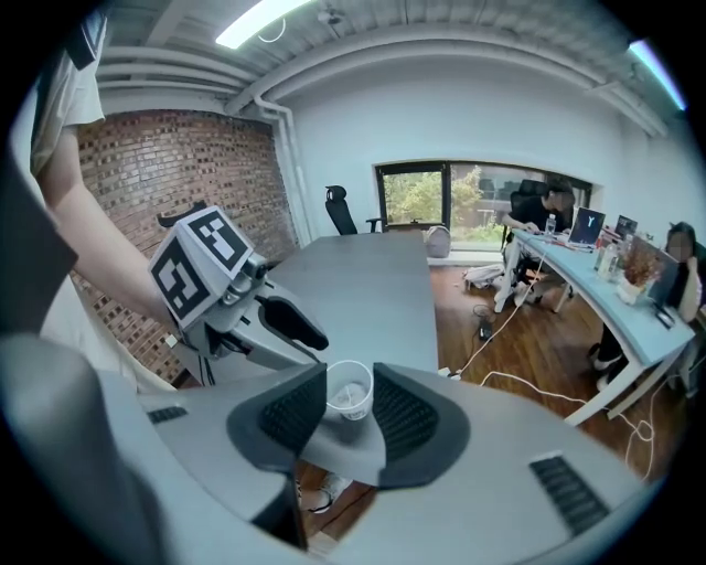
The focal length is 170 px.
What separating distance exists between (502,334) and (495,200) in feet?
5.156

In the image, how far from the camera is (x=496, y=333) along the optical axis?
3.105 feet

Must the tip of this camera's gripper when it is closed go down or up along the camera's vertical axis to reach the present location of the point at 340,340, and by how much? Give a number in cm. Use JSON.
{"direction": "down", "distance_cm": 8.1}

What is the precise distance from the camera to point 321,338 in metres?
0.194

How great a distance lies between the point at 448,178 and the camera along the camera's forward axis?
153.2 cm

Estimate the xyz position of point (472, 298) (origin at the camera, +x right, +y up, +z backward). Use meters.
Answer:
(1.043, -0.150, -1.303)

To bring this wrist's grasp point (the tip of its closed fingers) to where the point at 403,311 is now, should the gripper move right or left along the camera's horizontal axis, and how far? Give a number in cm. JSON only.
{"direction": "right", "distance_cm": 13.1}

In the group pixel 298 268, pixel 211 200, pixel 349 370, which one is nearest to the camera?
pixel 349 370

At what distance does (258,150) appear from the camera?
4.811 ft

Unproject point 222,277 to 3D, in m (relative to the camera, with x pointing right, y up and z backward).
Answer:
(-0.101, 0.003, -0.106)

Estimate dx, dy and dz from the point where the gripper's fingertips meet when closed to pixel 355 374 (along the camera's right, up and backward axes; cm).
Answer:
(0.7, -8.0, -11.3)

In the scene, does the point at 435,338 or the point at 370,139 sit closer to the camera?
the point at 435,338

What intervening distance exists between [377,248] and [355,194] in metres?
1.302

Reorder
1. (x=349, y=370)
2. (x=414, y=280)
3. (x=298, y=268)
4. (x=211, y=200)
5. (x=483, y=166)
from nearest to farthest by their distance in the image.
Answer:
1. (x=349, y=370)
2. (x=414, y=280)
3. (x=298, y=268)
4. (x=211, y=200)
5. (x=483, y=166)

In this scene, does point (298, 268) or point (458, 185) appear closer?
point (298, 268)

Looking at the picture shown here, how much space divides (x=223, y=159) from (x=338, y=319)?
6.155 ft

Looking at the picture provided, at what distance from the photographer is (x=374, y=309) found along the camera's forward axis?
17.54 inches

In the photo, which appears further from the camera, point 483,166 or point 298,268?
point 483,166

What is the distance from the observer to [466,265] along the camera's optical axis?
1.761 meters

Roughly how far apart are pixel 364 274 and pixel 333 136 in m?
1.825

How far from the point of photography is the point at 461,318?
115.5 cm

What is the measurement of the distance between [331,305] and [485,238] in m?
2.232

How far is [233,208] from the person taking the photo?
1.329 m

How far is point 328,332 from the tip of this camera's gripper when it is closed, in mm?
301

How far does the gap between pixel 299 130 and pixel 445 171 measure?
5.727 feet

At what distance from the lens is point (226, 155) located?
3.700 ft

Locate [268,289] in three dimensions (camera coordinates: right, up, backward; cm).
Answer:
(-10.2, -0.9, -18.1)
